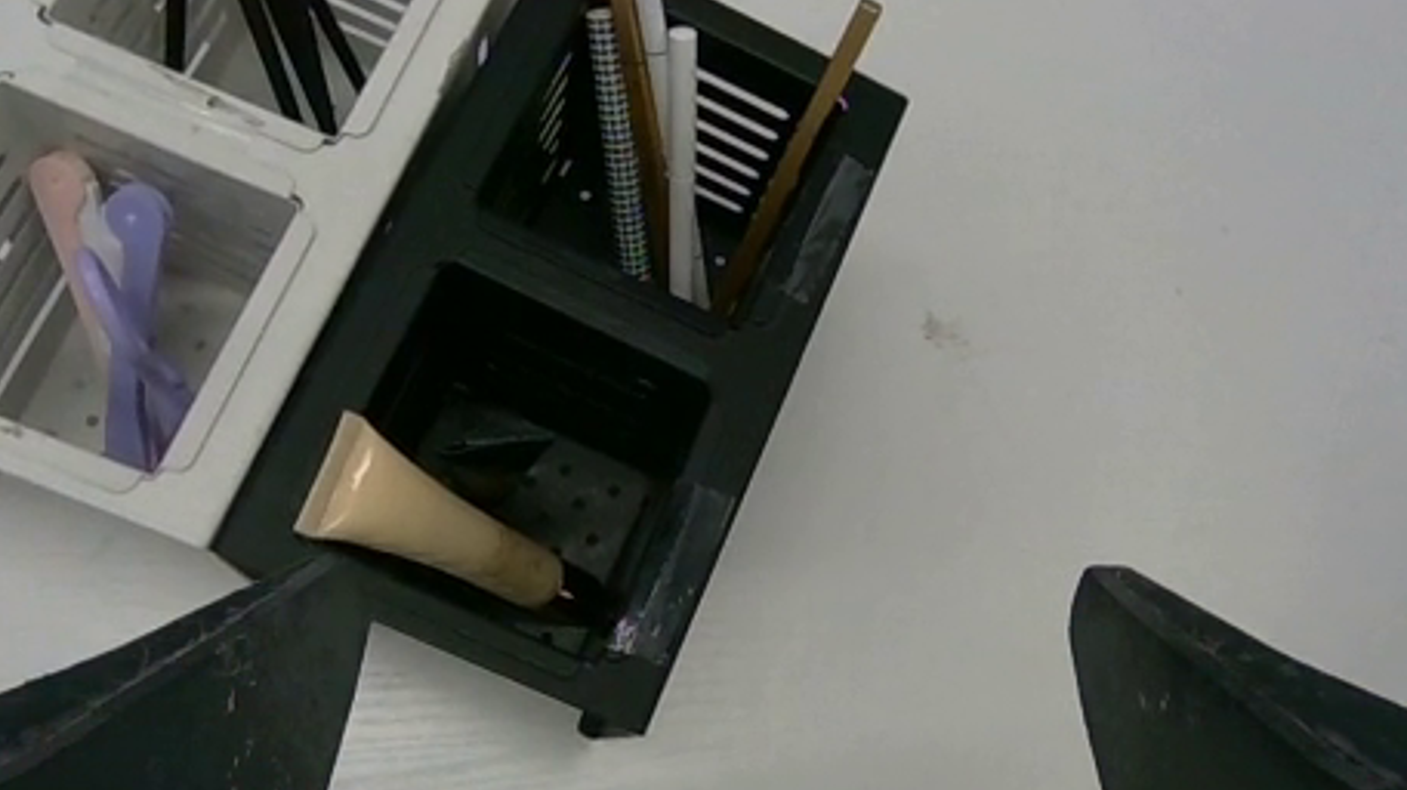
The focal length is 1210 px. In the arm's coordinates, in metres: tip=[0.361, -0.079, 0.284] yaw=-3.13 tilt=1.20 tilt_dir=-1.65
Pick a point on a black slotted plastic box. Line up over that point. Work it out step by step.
Black slotted plastic box: at (489, 303)
Spot straight below the gripper: (596, 692)
Offset right in the picture ≈ -0.032 m
Offset up in the picture ≈ 0.099 m
Picture right, in the arm's axes = (cos(yaw), sin(yaw)) = (cos(-3.13), sin(-3.13)) = (-1.000, -0.012)
Picture up, in the arm's axes = (-sin(yaw), cos(yaw)) = (0.012, -1.000)
Move = offset right * picture right + offset up * picture up = -0.032 * (-1.000, -0.012) + 0.099 * (0.012, -1.000) = (0.033, -0.099) m
Target = tip + move = (0.361, -0.079) + (0.033, -0.099) = (0.394, -0.178) m
Length of the move = sqrt(0.033^2 + (-0.099)^2) = 0.104 m
Lined up before the move (within 0.02 m)? 0.104 >= 0.02, so no
